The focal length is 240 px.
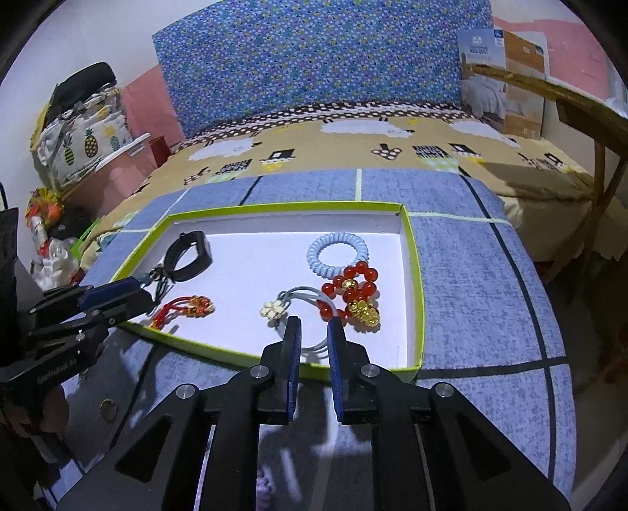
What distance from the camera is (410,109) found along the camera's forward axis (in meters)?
0.939

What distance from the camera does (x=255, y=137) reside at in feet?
2.831

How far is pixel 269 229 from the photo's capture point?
9.88 inches

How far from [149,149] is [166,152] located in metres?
0.208

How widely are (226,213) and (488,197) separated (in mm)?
326

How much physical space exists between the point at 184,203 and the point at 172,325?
25.8 cm

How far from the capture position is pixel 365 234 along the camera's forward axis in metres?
0.227

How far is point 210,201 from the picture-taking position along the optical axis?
342 millimetres

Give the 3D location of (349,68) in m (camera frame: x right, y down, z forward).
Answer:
(0.194, -1.001, 0.932)

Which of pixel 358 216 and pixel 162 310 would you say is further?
pixel 358 216

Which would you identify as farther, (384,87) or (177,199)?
(384,87)

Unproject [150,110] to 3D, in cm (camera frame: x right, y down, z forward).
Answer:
(-103.4, -98.1, 105.5)

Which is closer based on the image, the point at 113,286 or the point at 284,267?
the point at 113,286

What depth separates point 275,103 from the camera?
1.104m

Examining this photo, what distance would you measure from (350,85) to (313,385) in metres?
1.344

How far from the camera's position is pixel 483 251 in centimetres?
18.6

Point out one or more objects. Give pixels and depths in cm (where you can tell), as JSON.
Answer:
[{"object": "red braided bracelet", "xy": [188, 309]}, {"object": "pale blue coil hair tie", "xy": [337, 253]}, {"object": "black watch band", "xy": [186, 253]}, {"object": "flower", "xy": [272, 310], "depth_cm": 16.2}]

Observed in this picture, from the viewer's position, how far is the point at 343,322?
0.164m
